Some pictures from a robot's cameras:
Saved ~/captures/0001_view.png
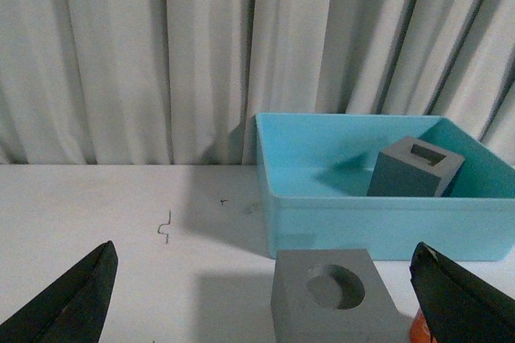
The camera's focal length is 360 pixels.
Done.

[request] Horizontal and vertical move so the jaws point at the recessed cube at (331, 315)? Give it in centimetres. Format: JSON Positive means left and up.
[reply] {"left_cm": -7.8, "up_cm": -17.7}
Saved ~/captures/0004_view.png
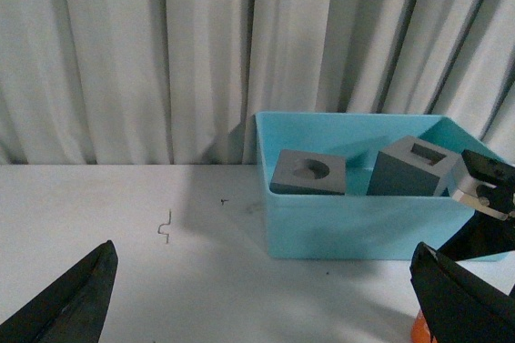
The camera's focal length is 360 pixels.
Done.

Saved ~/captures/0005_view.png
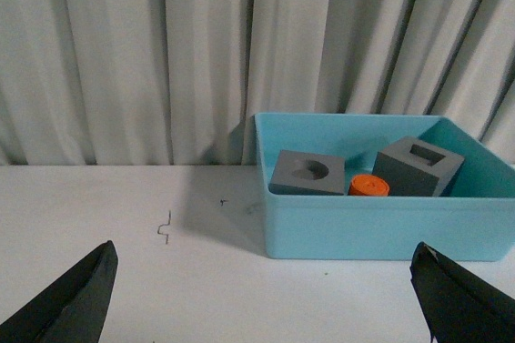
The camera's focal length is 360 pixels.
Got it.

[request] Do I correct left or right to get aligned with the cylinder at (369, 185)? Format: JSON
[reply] {"estimate": "right"}
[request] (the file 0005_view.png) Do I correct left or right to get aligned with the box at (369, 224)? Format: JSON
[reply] {"estimate": "right"}
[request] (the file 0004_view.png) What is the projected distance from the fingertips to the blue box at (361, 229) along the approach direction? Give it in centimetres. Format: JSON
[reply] {"estimate_cm": 25.2}
